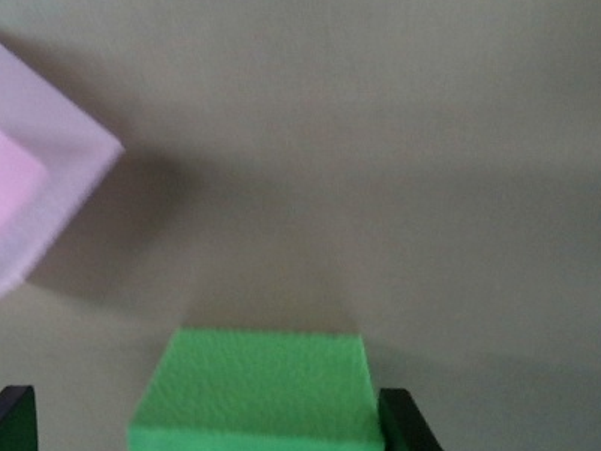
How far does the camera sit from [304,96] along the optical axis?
0.172 meters

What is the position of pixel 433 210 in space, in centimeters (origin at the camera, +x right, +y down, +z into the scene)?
(4.0, -0.5, 18.1)

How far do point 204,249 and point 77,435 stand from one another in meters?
0.081

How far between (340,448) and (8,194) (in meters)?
0.093

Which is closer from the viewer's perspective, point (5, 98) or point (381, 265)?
point (5, 98)

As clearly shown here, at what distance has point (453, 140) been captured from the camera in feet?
0.576

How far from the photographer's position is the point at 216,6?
0.544ft

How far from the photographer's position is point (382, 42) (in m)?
0.169

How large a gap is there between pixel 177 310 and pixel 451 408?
9.5 cm

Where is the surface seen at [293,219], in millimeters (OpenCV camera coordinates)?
(-3, -2, 181)

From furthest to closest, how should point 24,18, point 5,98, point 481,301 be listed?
1. point 481,301
2. point 24,18
3. point 5,98

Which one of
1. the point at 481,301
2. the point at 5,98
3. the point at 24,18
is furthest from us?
the point at 481,301

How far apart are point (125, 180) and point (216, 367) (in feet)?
0.210

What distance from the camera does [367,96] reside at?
172 mm

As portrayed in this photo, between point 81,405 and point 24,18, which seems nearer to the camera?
point 24,18

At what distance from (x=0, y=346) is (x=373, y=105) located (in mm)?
146

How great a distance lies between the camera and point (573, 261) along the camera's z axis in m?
0.185

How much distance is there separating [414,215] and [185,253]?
0.237ft

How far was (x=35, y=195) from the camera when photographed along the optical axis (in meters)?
0.121

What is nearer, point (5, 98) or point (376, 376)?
point (5, 98)

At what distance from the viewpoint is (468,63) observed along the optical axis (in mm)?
170

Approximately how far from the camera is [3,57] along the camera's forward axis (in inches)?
6.29

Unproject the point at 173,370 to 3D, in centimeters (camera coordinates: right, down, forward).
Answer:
(-3.5, 4.0, 16.0)
